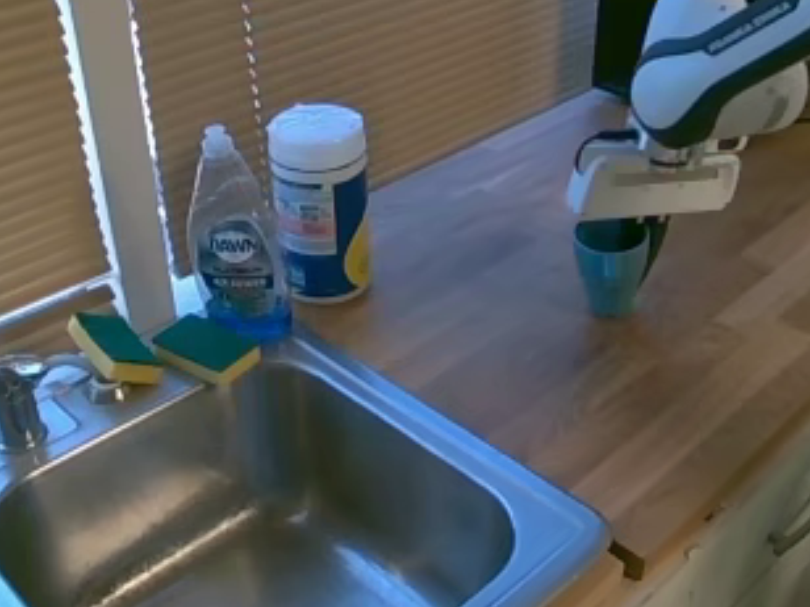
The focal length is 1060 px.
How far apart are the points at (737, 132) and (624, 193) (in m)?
0.17
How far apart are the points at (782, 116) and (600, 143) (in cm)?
18.1
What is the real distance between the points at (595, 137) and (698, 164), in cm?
12.8
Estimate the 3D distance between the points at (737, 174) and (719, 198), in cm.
3.3
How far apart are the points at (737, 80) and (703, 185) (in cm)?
27.8
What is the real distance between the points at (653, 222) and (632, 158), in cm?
9.7
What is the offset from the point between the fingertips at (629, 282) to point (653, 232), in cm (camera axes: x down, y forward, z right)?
-5.7, -4.0, 1.7
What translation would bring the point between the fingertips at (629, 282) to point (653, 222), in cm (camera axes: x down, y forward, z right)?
-6.8, -4.7, 1.6
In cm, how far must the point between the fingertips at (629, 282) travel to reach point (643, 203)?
11.6
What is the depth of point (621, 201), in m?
1.11
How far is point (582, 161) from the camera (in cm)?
108.3
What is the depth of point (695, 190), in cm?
114.1
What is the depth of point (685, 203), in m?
1.14
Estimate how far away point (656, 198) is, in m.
1.12
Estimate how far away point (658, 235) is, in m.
1.16
